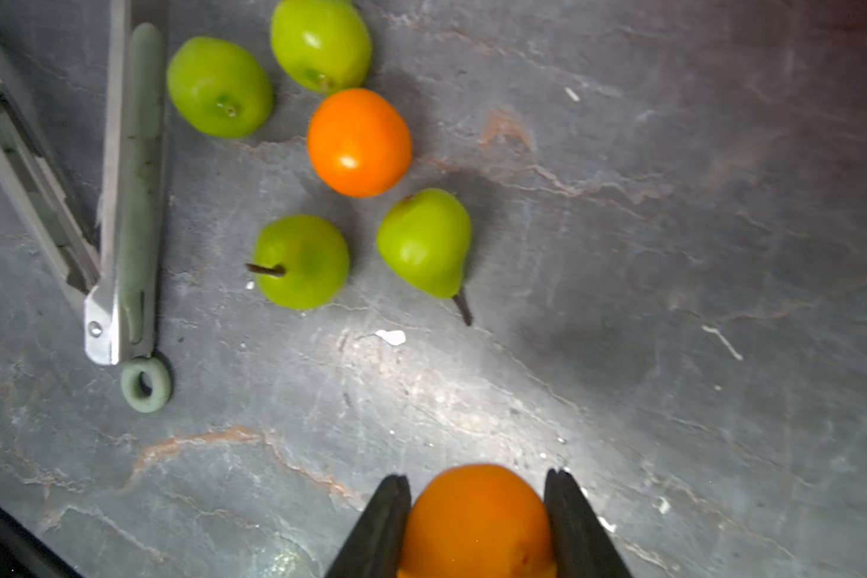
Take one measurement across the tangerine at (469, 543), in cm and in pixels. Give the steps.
Physical size ≈ 2.9 cm
Opposite edges: (403, 543), (551, 543)
Apparent size = 551 − 403 = 148 px
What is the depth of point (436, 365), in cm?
15.2
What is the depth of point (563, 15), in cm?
13.3
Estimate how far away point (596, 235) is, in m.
0.136
